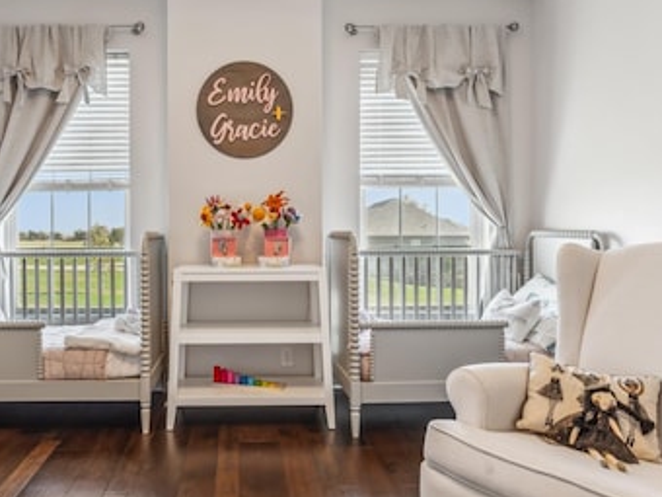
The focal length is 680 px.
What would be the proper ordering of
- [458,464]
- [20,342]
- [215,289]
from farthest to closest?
[215,289] > [20,342] > [458,464]

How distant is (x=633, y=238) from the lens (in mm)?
3410

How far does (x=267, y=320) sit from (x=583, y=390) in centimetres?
211

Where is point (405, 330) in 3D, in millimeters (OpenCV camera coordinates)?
(353, 398, 3387)

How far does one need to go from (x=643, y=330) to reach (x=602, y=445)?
1.40 feet

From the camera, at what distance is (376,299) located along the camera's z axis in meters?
4.34

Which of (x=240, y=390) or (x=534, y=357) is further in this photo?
(x=240, y=390)

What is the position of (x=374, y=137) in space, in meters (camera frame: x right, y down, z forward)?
(0.27, -0.71, 4.37)

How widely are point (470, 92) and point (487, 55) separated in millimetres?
255

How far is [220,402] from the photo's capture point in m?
3.35

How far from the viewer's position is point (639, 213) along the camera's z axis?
11.0 ft

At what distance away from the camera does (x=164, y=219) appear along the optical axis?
4.20 m

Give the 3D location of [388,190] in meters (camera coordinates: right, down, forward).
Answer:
(0.35, -0.38, 4.41)

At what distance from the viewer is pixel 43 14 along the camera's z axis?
4.04 m

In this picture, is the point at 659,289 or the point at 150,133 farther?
the point at 150,133

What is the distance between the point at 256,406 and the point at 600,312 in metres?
2.00

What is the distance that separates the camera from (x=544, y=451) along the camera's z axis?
1.88 m

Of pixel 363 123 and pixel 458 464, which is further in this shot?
pixel 363 123

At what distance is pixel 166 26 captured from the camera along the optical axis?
13.5ft

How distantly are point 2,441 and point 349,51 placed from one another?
118 inches

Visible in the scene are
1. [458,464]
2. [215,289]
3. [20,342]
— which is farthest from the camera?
[215,289]

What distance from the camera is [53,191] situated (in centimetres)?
414

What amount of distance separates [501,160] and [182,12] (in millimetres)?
2167
